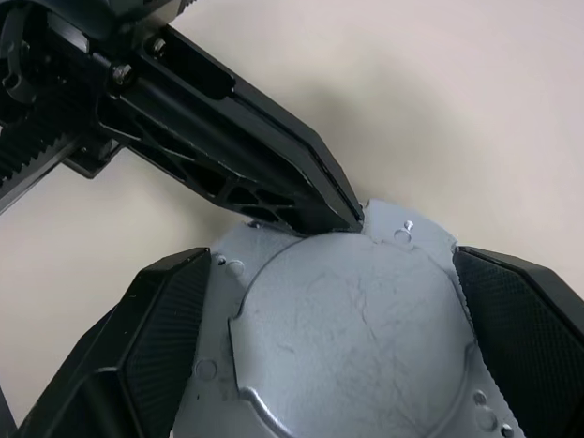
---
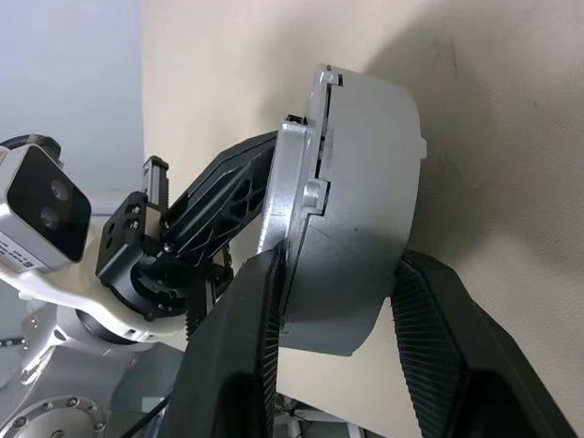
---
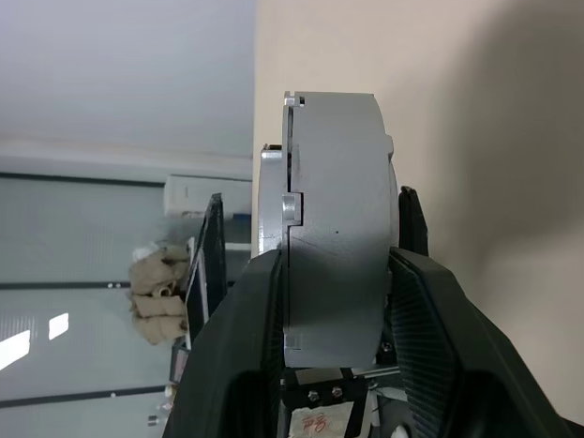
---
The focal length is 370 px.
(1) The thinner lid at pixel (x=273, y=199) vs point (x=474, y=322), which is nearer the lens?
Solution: Point (x=474, y=322)
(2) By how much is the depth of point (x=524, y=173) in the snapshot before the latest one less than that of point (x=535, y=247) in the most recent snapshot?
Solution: 4.7 cm
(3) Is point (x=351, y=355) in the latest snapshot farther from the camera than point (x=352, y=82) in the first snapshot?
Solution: No
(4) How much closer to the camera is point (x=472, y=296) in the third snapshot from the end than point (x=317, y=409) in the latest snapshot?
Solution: 5.7 cm
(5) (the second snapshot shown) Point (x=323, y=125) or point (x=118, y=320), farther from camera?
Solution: Point (x=118, y=320)
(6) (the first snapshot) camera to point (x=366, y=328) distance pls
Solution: Around 8.7 cm
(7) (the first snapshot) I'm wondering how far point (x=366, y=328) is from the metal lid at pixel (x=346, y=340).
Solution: Around 0.6 cm
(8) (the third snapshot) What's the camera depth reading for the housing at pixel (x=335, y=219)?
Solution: Around 9.1 cm
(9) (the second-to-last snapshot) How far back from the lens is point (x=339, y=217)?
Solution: Around 8.1 cm
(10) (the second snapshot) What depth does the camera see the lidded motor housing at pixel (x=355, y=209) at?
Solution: Around 8.2 cm
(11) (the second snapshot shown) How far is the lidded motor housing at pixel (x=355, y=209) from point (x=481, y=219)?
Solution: Around 5.0 cm
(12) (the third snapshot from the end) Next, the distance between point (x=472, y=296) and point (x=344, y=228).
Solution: Around 3.7 cm
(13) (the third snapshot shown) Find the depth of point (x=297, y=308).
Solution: Around 9.5 cm
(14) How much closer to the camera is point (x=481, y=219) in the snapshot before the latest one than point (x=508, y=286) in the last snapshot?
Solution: 4.8 cm
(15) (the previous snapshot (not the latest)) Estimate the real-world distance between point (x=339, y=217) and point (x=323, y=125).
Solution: Around 2.1 cm
